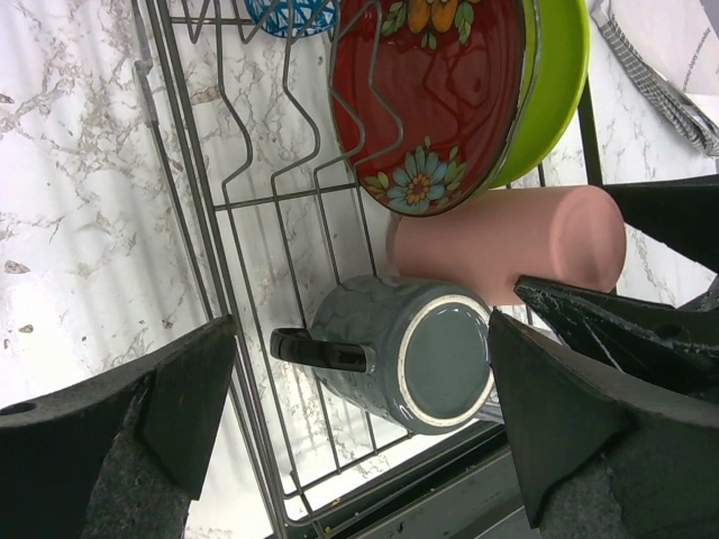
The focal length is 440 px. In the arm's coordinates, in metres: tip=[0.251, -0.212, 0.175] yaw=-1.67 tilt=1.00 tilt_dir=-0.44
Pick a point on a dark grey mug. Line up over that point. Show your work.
Dark grey mug: pixel (417, 354)
Where the gripper would land: (249, 306)
Offset right in the picture ≈ 0.059 m
Offset up in the picture ≈ -0.021 m
Picture right, in the arm's axes = (cos(yaw), sin(yaw)) = (cos(-1.67), sin(-1.67)) = (-0.099, -0.995)
Picture up, in the arm's axes = (-sin(yaw), cos(yaw)) = (0.995, -0.099)
Move = offset right × picture right + offset up × picture up = 0.059 × (-0.099, -0.995) + (-0.021) × (0.995, -0.099) = (-0.027, -0.057) m
Target = tip + move = (0.251, -0.212) + (-0.027, -0.057) = (0.224, -0.269) m
Length of the move = √((-0.027)² + (-0.057)²) = 0.063 m
Lined up before moving (within 0.02 m)? 0.063 ≥ 0.02, so no
